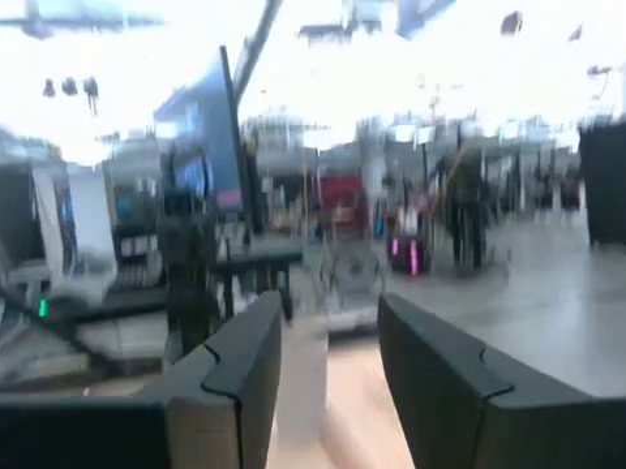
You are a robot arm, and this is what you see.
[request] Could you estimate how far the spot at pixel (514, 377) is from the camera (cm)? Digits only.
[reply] 6.5
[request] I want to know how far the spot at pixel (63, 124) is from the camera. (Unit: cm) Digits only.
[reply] 409.8
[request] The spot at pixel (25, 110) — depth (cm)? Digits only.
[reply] 390.4
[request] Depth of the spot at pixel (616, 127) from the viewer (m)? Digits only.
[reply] 4.657
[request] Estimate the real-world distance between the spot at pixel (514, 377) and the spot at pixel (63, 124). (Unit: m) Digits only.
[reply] 4.893
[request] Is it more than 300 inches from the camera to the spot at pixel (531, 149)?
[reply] nope
